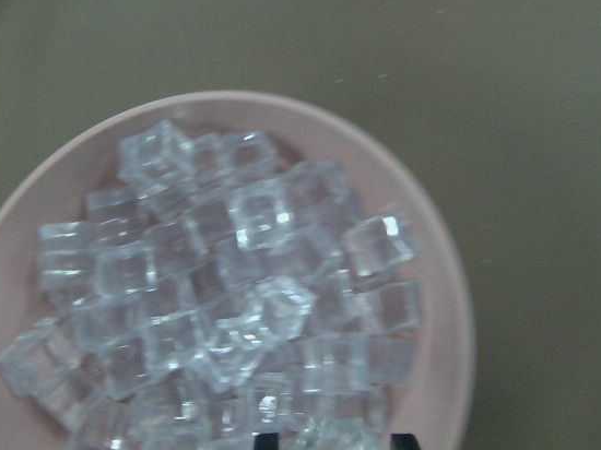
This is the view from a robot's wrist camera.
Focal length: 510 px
I need the width of the ice seen at [390, 308]. Reply in plain English.
Answer:
About 2.5cm.
